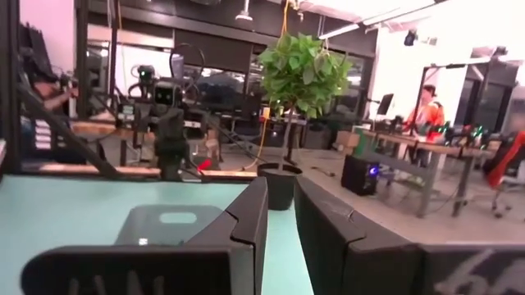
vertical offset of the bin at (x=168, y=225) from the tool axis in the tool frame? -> Down: 22.0 cm
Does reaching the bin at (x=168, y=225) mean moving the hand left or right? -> Left
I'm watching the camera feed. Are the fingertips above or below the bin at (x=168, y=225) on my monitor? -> Above
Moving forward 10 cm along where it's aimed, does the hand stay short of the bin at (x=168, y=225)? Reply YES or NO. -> YES
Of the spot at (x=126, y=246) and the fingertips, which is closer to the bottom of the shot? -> The spot at (x=126, y=246)
